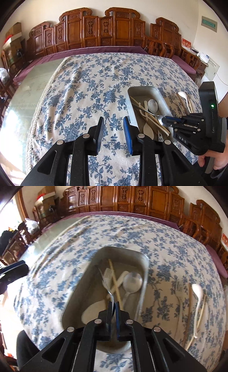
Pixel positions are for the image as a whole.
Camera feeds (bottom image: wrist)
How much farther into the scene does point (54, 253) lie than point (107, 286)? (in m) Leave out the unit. 0.104
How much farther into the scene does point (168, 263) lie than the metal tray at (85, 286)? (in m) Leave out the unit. 0.062
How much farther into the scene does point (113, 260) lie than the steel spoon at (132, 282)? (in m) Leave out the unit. 0.046
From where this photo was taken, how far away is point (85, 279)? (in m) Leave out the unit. 0.174
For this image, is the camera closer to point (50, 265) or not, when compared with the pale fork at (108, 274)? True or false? False
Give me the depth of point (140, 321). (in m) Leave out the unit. 0.164
